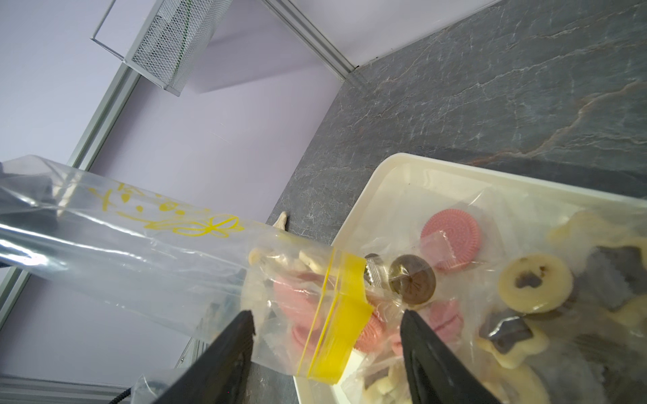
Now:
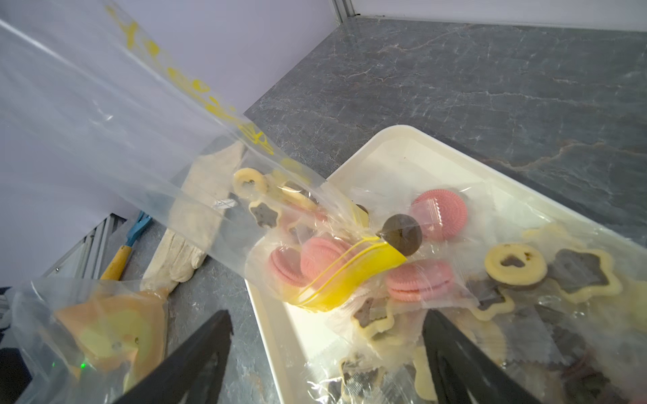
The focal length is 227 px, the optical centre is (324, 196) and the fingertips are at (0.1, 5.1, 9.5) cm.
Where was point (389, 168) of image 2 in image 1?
[396, 200]
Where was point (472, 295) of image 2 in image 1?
[494, 334]
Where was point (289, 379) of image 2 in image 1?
out of view
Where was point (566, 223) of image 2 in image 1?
[600, 208]
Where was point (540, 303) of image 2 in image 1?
[583, 332]
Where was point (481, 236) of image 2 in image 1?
[500, 252]
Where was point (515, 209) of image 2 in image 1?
[535, 207]
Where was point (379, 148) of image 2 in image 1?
[383, 183]
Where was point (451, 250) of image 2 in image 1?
[467, 279]
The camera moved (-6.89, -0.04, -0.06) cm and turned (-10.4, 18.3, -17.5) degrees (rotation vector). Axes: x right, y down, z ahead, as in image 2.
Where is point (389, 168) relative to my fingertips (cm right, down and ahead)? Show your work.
Same point in image 1: (396, 200)
Lens distortion: small
Corrected for the turn = (396, 200) rotated by (10.4, -18.3, 17.5) degrees = (324, 169)
Parallax in x = 324 - 389 = -65 px
Pixels from centre = 324 - 324 = 0 px
Depth = (focal length × move right - pixels from centre × move ahead) / parallax = (227 × (-6.89) - 0 × (-0.06)) / (-65) = (-1564.03 - 0) / (-65) = -1564.03 / (-65) = 24.1 cm
Right of the camera ≈ 6.8 cm
Down from the camera ≈ -2.8 cm
Offset = (right, down, depth) - fingertips = (6.8, -2.8, 24.1) - (0.1, 5.1, 9.5) = (6.7, -7.9, 14.6) cm
Is that point where the fingertips would close? no
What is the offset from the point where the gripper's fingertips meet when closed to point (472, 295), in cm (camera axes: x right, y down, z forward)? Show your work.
Same point in image 1: (494, 334)
Lens distortion: small
Corrected for the turn = (494, 334) rotated by (10.4, -18.3, 17.5) degrees = (360, 294)
Parallax in x = 360 - 472 = -112 px
Pixels from centre = 360 - 324 = 36 px
Depth = (focal length × move right - pixels from centre × move ahead) / parallax = (227 × (-6.89) - 36 × (-0.06)) / (-112) = (-1564.03 - (-2.16)) / (-112) = -1561.87 / (-112) = 13.9 cm
Right of the camera ≈ 9.1 cm
Down from the camera ≈ 5.7 cm
Offset = (right, down, depth) - fingertips = (9.1, 5.7, 13.9) - (0.1, 5.1, 9.5) = (9.0, 0.6, 4.4) cm
Is that point where the fingertips would close? no
